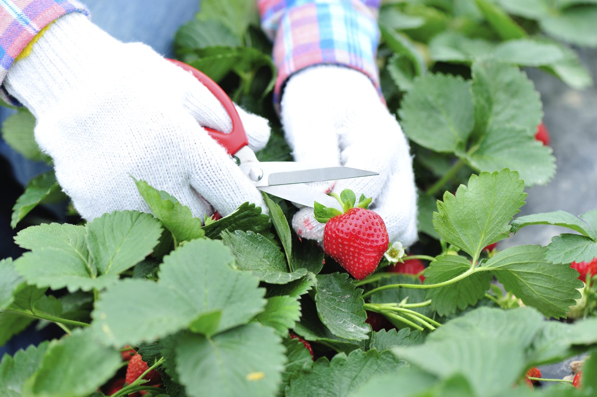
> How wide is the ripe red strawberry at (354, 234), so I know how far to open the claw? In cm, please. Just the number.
3.8
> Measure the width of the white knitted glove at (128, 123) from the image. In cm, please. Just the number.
10.9
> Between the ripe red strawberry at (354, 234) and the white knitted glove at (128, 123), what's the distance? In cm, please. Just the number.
15.7
